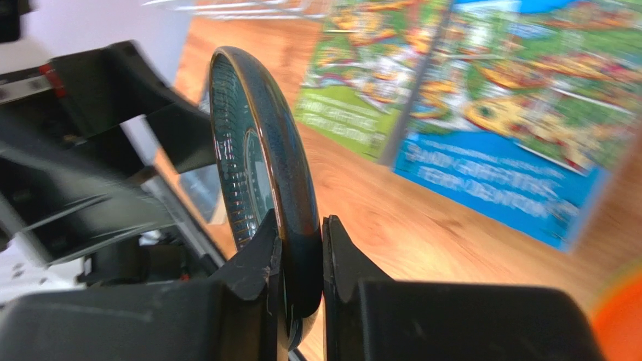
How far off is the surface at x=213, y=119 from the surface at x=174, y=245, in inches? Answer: about 16.0 in
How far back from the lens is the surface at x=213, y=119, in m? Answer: about 0.215 m
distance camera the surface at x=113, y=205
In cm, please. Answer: about 16.8 cm
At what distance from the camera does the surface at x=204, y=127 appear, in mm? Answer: about 235 mm
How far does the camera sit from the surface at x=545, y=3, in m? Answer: about 0.221 m
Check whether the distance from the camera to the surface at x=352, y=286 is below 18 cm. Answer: yes
